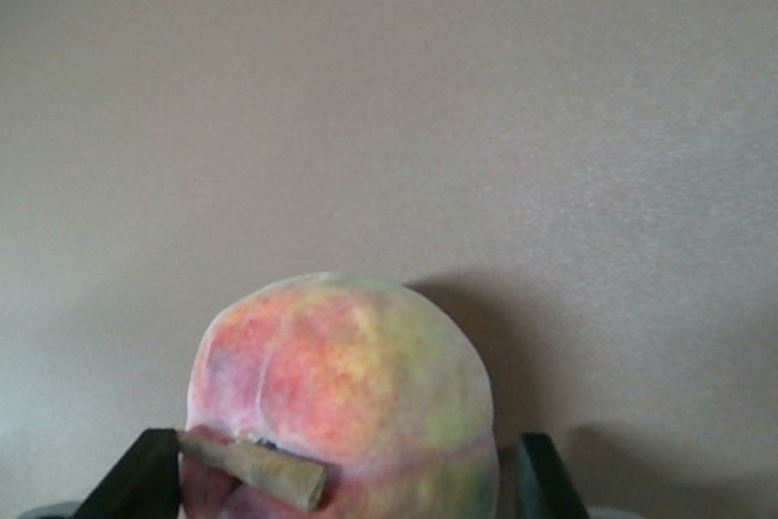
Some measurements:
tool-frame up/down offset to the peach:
up by 1.3 in
